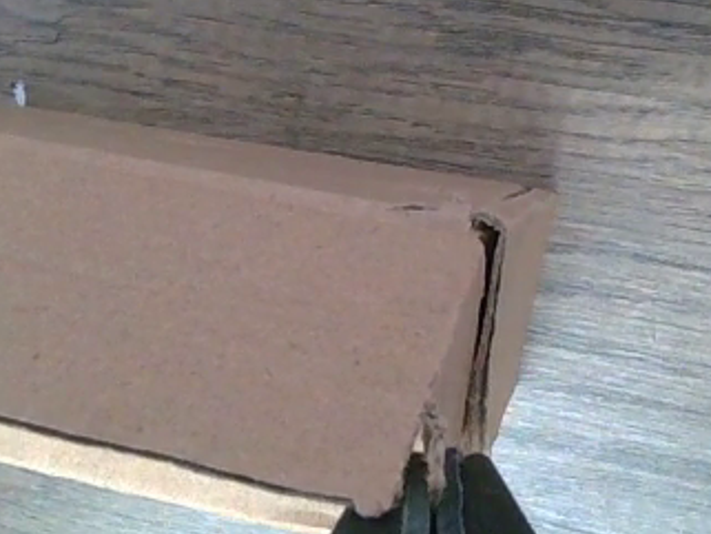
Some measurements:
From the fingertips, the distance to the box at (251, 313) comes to 29mm.
